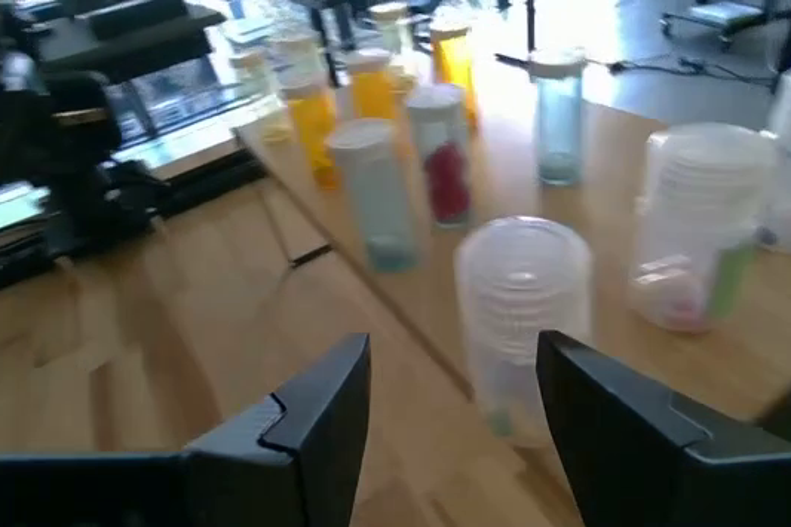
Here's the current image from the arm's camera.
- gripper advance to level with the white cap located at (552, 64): 12.9 cm.
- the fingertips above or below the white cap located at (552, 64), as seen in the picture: Below.
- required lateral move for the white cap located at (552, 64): Right.
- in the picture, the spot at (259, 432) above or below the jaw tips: Below.
